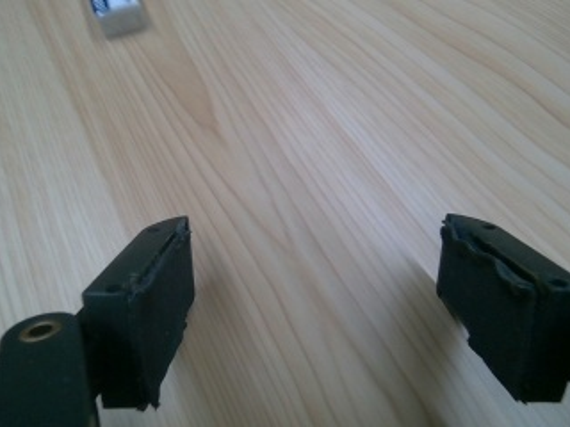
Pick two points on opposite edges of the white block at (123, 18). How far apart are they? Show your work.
Actual size ≈ 1.9 cm
Edges: (97, 18), (146, 18)
Size in pixels = 146 − 97 = 49 px
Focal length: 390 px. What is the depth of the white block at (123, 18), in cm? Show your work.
Distance from the camera = focal length × actual size / size in pixels = 390 × 1.9 / 49 = 15.1 cm
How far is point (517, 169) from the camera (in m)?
0.125
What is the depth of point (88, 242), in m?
0.111
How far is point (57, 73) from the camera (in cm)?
14.5
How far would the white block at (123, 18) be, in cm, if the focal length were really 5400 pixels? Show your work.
Distance from the camera = focal length × actual size / size in pixels = 5400 × 1.9 / 49 = 209.4 cm
